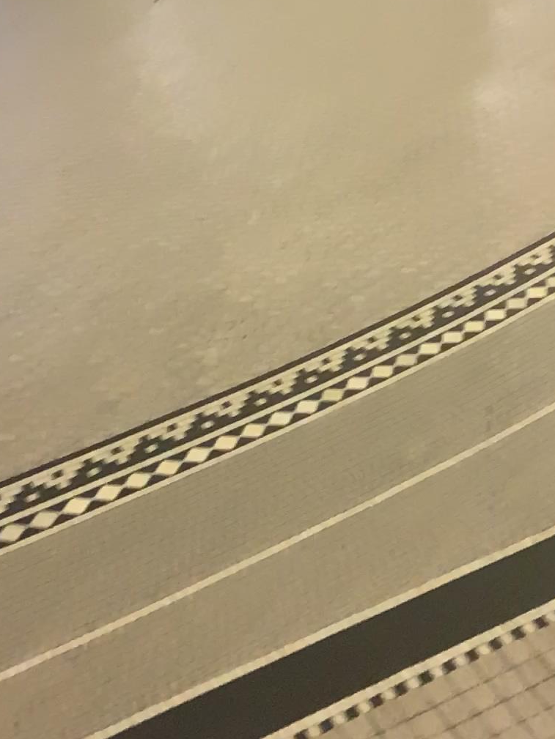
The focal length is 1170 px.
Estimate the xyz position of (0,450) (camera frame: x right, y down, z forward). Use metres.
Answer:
(-0.56, 0.16, 2.39)

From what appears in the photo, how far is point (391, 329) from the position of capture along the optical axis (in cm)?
254

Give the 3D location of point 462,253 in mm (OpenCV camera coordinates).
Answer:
(446, -282, 2792)

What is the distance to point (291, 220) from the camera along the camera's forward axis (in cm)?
311

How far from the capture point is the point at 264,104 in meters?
3.93

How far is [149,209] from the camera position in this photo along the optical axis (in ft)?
10.9

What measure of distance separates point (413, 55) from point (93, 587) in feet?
8.92

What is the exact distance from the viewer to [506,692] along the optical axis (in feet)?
5.44

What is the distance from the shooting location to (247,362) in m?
2.52

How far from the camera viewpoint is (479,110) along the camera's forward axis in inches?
141

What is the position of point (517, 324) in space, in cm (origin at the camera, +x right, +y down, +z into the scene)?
(51, -10, 248)

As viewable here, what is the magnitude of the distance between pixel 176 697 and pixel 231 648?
0.12 m

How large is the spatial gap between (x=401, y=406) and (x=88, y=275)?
1.08 meters

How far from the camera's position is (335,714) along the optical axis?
65.8 inches

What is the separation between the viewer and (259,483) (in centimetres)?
217
